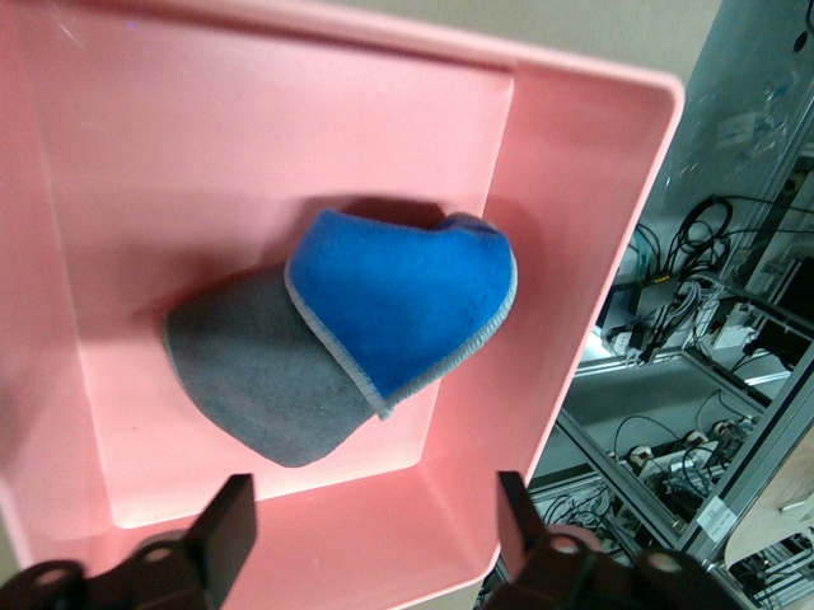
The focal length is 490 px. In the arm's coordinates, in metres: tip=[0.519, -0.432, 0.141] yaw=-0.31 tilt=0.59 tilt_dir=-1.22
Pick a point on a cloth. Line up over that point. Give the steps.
Cloth: at (344, 343)
Where the gripper would land: (313, 343)
Error right in the picture ≈ 0.011 m
Error up in the picture ≈ 0.004 m
Picture right, in the arm's axes = (cos(yaw), sin(yaw)) = (cos(-0.31), sin(-0.31)) = (0.952, -0.305)
Picture up, in the arm's axes = (-sin(yaw), cos(yaw)) = (0.305, 0.952)
Move = error right · picture right + error up · picture up = 0.011 · (0.952, -0.305) + 0.004 · (0.305, 0.952) = (0.012, 0.000) m
Target = tip + move = (0.519, -0.432) + (0.012, 0.000) = (0.531, -0.432) m
Distance to move = √(0.012² + 0.000²) = 0.012 m
Already lined up (within 0.02 m)? 0.012 < 0.02, so yes
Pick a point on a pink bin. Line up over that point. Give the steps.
Pink bin: at (599, 229)
Where the gripper would land: (313, 343)
Error right in the picture ≈ 0.132 m
Error up in the picture ≈ 0.047 m
Picture right, in the arm's axes = (cos(yaw), sin(yaw)) = (cos(-0.31), sin(-0.31)) = (0.952, -0.305)
Picture up, in the arm's axes = (-sin(yaw), cos(yaw)) = (0.305, 0.952)
Move = error right · picture right + error up · picture up = 0.132 · (0.952, -0.305) + 0.047 · (0.305, 0.952) = (0.140, 0.004) m
Target = tip + move = (0.519, -0.432) + (0.140, 0.004) = (0.659, -0.428) m
Distance to move = √(0.140² + 0.004²) = 0.140 m
Already lined up (within 0.02 m)? 0.140 ≥ 0.02, so no
